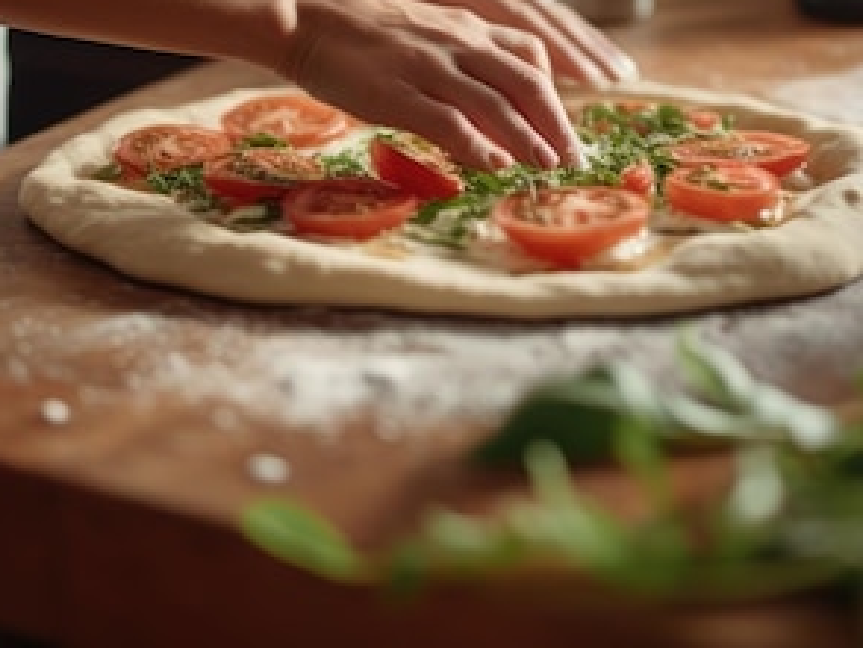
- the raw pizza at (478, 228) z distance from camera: 1.10 m.
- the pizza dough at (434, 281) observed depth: 1.03 m.
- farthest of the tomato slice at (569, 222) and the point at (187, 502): The tomato slice at (569, 222).
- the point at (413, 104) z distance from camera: 1.07 m.
